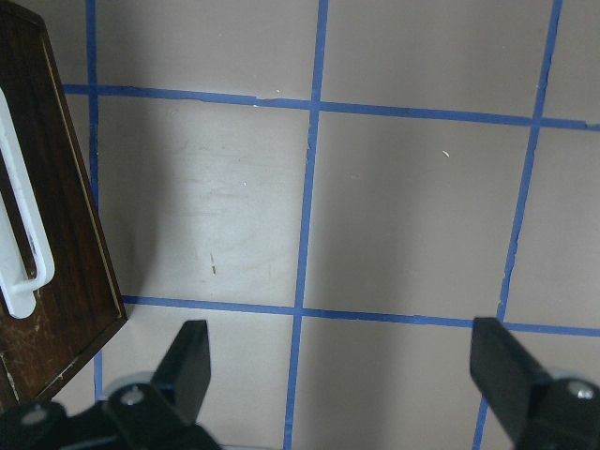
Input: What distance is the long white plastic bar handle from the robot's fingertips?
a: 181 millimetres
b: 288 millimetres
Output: b
